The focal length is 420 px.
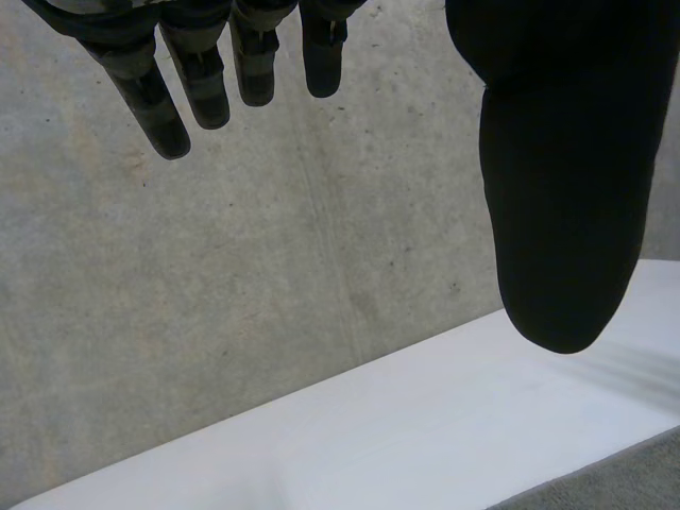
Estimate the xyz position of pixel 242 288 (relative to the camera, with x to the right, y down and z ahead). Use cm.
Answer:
(-15.3, 4.7, 64.9)

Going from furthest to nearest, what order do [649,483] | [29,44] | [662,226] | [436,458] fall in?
[662,226] → [29,44] → [436,458] → [649,483]

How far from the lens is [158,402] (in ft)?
2.03

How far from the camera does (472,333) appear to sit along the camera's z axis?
73.5 cm

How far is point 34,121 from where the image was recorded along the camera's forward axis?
1.791 ft

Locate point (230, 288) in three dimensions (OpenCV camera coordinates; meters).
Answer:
(-0.171, 0.046, 0.642)

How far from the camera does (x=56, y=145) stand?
55.6 centimetres

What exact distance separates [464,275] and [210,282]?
0.45 metres

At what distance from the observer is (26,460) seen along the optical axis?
0.57 meters

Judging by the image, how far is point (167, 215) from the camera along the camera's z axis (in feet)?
1.99

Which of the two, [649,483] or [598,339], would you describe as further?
[598,339]

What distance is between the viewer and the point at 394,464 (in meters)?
0.46

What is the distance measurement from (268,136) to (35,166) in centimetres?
31.6

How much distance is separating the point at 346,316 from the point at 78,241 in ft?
1.36

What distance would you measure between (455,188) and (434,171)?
2.11 inches

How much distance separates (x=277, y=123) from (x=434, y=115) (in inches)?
11.06

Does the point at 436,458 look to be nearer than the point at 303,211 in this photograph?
Yes

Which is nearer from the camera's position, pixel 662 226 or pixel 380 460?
pixel 380 460

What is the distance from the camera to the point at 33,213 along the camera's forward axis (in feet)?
1.81

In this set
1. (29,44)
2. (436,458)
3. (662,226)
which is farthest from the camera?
(662,226)

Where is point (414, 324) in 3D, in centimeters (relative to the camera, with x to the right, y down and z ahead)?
(13.3, 11.9, 75.3)

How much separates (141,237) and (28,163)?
0.17m

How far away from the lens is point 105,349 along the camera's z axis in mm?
590
